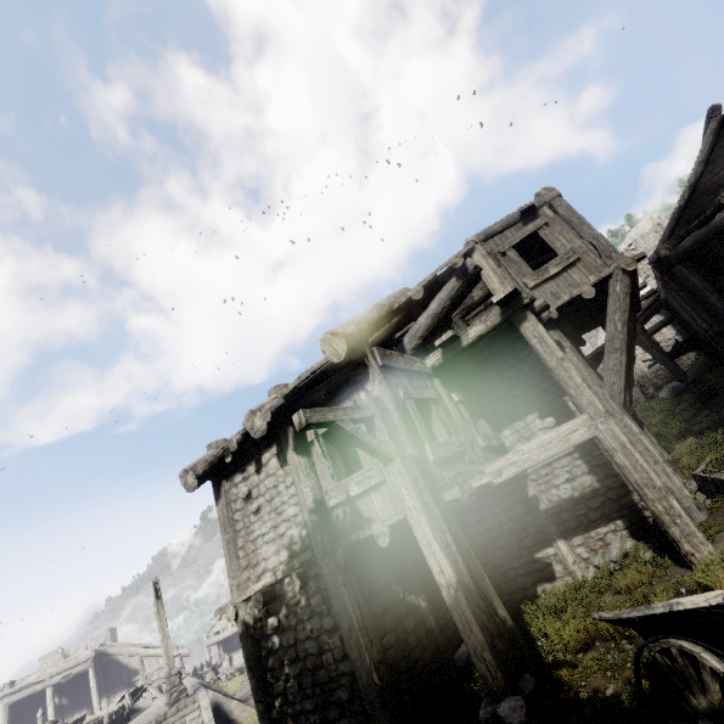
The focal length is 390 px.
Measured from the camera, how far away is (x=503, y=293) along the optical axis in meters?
7.64

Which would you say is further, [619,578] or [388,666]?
[619,578]

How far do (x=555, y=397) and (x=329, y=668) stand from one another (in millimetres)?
7393

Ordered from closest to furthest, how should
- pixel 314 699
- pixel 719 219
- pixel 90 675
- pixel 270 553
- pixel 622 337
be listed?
pixel 314 699 → pixel 270 553 → pixel 622 337 → pixel 719 219 → pixel 90 675

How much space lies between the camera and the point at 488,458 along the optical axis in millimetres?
8699

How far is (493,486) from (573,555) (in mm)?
3061

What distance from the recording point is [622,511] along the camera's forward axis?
27.6 ft

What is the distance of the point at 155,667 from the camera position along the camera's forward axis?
97.2 feet

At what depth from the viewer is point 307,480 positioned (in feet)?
24.3

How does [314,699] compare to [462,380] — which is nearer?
[314,699]

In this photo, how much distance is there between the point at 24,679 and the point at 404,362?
3633cm

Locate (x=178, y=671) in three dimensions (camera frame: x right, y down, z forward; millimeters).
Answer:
(-7450, 12528, 15948)

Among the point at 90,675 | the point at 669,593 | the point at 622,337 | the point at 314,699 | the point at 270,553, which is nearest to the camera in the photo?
the point at 669,593

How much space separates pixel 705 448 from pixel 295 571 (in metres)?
12.4

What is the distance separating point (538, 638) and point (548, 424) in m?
4.42

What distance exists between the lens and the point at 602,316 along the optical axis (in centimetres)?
1138

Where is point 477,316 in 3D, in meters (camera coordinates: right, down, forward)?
(4.64, -1.82, 15.57)

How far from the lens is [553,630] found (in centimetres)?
657

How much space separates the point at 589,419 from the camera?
7.01 m

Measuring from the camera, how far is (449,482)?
262 inches

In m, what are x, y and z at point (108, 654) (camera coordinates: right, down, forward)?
(-18.65, 21.51, 29.03)

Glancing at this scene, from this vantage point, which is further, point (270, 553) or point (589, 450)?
point (589, 450)

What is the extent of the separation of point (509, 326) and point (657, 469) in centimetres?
422
